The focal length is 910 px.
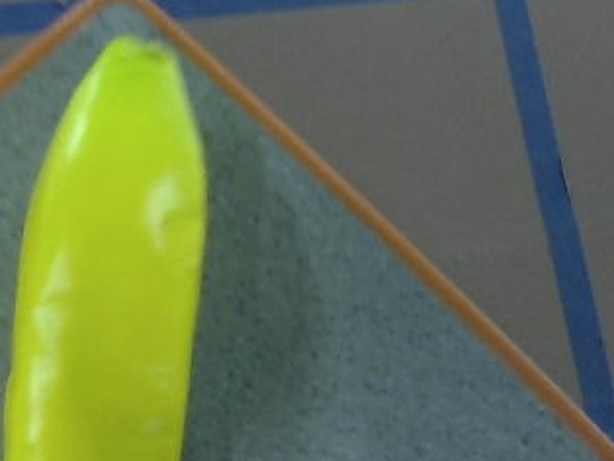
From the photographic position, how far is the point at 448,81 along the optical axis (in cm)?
27.5

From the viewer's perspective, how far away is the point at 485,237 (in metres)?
0.270

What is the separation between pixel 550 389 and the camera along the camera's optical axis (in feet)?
0.669

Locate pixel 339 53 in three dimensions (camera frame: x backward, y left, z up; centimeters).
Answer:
(-26.8, -1.0, 5.2)

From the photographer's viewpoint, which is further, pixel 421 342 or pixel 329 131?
pixel 329 131

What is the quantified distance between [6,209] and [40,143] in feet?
0.051

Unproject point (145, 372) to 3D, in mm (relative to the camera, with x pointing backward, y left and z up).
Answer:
(-169, 30, -26)

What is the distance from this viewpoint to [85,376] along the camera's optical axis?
166 millimetres

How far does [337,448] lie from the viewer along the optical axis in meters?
0.205

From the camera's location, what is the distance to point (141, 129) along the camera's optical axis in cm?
17.0

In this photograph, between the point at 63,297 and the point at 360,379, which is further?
the point at 360,379

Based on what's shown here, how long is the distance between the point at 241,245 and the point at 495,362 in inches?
2.39

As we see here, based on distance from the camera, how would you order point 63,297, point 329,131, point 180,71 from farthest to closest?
point 329,131 → point 180,71 → point 63,297

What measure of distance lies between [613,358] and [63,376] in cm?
17.2

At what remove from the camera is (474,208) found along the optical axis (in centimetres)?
27.1

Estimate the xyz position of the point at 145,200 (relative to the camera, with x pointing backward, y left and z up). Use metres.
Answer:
(-0.168, 0.030, 0.006)

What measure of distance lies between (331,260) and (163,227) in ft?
0.154

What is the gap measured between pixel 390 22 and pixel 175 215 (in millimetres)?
130

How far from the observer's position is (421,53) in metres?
0.274

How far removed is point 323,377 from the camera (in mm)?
206

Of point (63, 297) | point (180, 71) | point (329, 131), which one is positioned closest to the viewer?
point (63, 297)

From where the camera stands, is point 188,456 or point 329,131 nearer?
point 188,456

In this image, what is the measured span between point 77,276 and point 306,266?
0.056 metres
